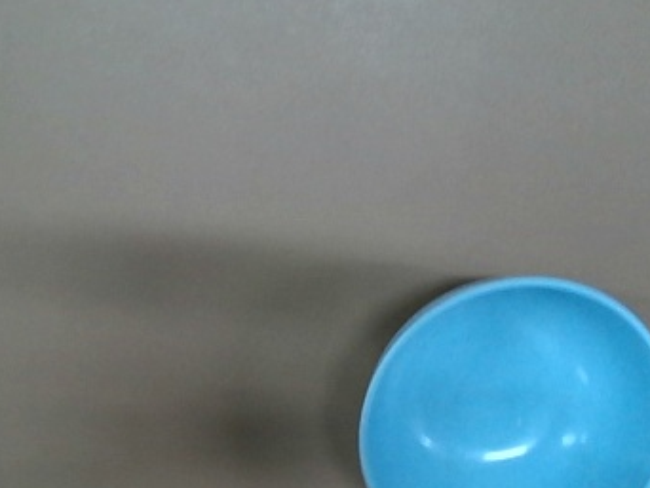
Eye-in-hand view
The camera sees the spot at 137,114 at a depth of 13 inches.
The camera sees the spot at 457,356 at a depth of 14 inches.
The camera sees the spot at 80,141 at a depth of 13 inches.
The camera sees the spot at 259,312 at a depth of 14 inches.
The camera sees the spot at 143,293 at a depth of 14 inches.
